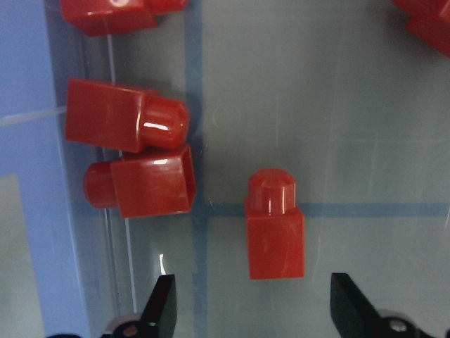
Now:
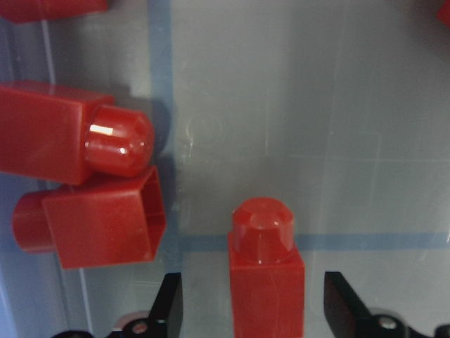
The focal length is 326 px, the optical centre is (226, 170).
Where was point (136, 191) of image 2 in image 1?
[179, 158]
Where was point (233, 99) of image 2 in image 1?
[248, 93]
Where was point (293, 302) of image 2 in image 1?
[296, 246]
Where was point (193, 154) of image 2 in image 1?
[218, 136]
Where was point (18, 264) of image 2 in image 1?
[84, 219]
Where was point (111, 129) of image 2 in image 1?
[161, 113]
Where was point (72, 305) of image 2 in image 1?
[119, 260]
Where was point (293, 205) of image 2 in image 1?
[297, 177]
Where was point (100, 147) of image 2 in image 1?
[153, 125]
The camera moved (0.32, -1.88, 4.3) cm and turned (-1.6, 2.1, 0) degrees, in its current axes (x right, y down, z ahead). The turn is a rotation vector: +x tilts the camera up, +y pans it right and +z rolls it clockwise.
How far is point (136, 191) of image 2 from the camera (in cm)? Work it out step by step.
Match in image 1: (179, 158)
Lens distortion: small
With the camera's turn undone = (179, 158) rotated by (1.6, -2.1, 0) degrees = (167, 149)
Disparity in y = 149 - 191 = -42 px
Pixels from centre = 149 - 170 = -21 px
Depth = (focal length * move down - pixels from centre * move ahead) / disparity = (326 * (-1.88) - (-21) * 4.3) / (-42) = (-612.88 - (-90.3)) / (-42) = -522.58 / (-42) = 12.4 cm
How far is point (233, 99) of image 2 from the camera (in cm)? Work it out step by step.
Match in image 1: (248, 93)
Lens distortion: small
With the camera's turn undone = (248, 93) rotated by (1.6, -2.1, 0) degrees = (236, 83)
Disparity in y = 83 - 99 = -16 px
Pixels from centre = 83 - 170 = -87 px
Depth = (focal length * move down - pixels from centre * move ahead) / disparity = (326 * (-1.88) - (-87) * 4.3) / (-16) = (-612.88 - (-374.1)) / (-16) = -238.78 / (-16) = 14.9 cm
